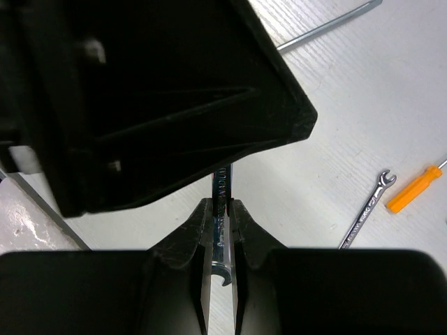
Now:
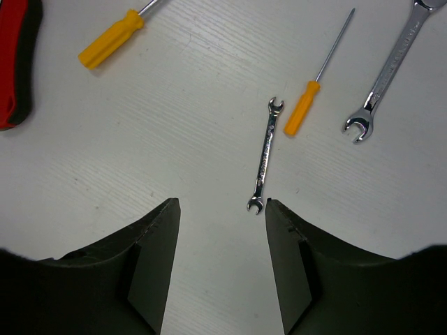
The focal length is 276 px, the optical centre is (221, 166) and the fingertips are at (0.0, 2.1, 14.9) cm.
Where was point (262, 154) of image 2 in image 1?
[357, 220]
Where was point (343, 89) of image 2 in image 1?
out of view
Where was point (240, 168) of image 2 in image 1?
[329, 226]
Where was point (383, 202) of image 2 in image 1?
out of view
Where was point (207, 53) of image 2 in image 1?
[332, 105]
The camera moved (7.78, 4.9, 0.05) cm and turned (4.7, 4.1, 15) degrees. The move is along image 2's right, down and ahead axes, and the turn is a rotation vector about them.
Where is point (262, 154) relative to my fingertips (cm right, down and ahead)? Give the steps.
Match in image 1: (357, 220)
Lens distortion: small
Without the rotation = (357, 220) rotated by (-4.7, -4.1, -15) degrees = (347, 207)
Parallax in x = 347 − 262 = 85 px
Pixels from centre = 347 − 221 = 126 px
Depth = (focal length × move right − pixels from centre × move ahead) / parallax = (276 × 7.78 − 126 × 0.05) / 85 = (2147.28 − 6.3) / 85 = 2140.98 / 85 = 25.2 cm
Right of the camera = (x − centre x) × depth / focal length = (262 − 221) × 25.2 / 276 = 3.7 cm
Down from the camera = (y − centre y) × depth / focal length = (154 − 166) × 25.2 / 276 = -1.1 cm
From the fingertips = (right, down, depth) − fingertips = (3.7, -1.1, 25.2) − (0.0, 2.1, 14.9) = (3.7, -3.2, 10.3) cm
Between the fingers? no
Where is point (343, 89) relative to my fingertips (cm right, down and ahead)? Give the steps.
Match in image 1: out of view, so can't triangulate
Depth by eye ≈ 24.1 cm
Right of the camera ≈ 10.8 cm
Down from the camera ≈ -6.8 cm
From the fingertips = (right, down, depth) − fingertips = (10.8, -6.8, 24.1) − (0.0, 2.1, 14.9) = (10.8, -8.9, 9.2) cm
Between the fingers? no
